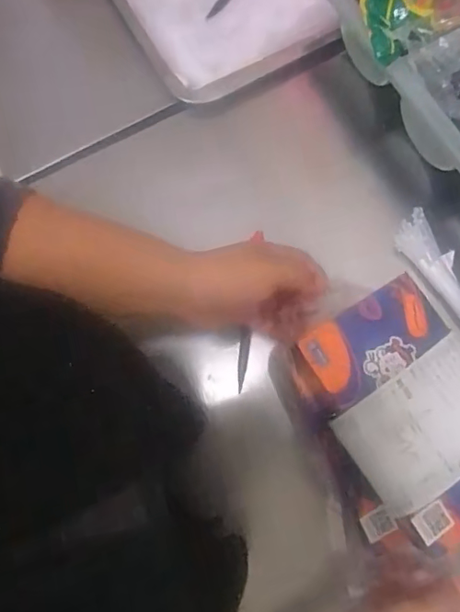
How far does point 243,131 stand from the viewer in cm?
59.1

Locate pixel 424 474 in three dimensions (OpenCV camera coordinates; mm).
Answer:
(134, 114, 368)

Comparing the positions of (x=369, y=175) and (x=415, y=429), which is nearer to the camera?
(x=415, y=429)

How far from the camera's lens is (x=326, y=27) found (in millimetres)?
551

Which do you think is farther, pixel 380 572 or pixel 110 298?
pixel 380 572

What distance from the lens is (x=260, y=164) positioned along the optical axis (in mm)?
606

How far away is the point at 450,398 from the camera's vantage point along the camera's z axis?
37.0 centimetres

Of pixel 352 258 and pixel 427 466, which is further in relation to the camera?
pixel 352 258

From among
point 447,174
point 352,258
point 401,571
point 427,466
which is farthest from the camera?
point 352,258

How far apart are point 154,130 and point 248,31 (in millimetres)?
166

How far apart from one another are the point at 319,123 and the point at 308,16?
0.403ft

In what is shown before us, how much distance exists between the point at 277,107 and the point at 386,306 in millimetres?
292

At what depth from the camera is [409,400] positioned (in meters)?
0.373

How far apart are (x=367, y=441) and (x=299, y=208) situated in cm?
31.8

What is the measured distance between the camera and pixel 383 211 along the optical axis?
1.933ft

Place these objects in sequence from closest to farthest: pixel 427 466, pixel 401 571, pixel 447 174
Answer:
pixel 427 466 < pixel 401 571 < pixel 447 174

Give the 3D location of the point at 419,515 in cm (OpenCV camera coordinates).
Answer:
(13.3, 14.4, 37.6)

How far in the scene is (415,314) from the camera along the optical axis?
407 millimetres

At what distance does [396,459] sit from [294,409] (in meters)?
0.115

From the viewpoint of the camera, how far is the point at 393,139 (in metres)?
0.557

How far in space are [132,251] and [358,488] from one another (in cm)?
25.8

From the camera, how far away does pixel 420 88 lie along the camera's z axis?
19.21 inches

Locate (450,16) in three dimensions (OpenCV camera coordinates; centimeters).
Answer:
(21.1, -27.7, 46.1)
